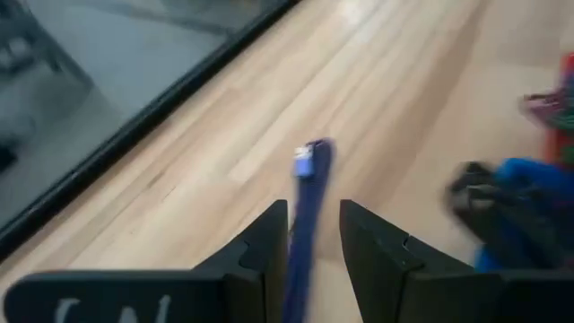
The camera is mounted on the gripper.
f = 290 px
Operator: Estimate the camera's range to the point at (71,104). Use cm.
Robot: 211.8 centimeters
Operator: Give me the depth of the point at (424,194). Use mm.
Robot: 228 millimeters
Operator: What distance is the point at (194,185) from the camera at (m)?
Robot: 0.283 meters
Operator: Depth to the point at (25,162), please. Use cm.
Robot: 178.0 centimeters
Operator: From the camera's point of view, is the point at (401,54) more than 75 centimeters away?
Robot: no
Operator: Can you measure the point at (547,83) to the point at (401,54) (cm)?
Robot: 14.1 centimeters
